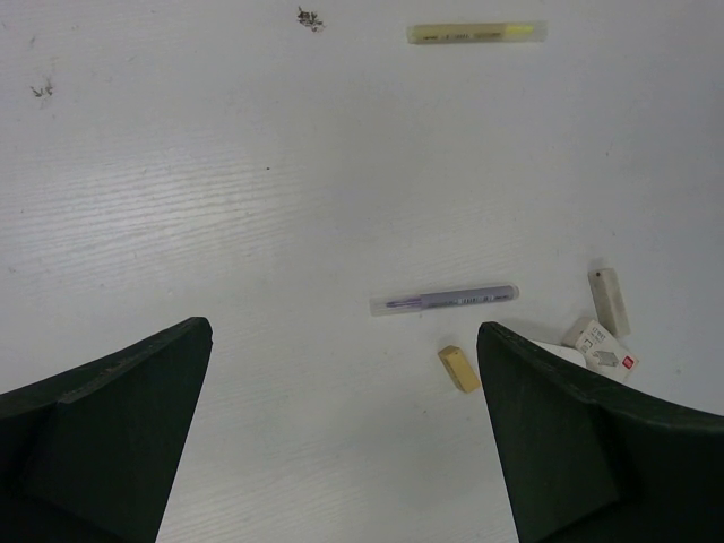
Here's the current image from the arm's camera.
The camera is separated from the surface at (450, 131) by 35.0 cm.
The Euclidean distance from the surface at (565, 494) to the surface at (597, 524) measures 1.1 cm.
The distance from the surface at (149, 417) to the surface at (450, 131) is 31.1 cm.
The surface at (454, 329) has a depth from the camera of 34.2 cm.
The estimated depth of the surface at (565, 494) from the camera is 8.7 cm.
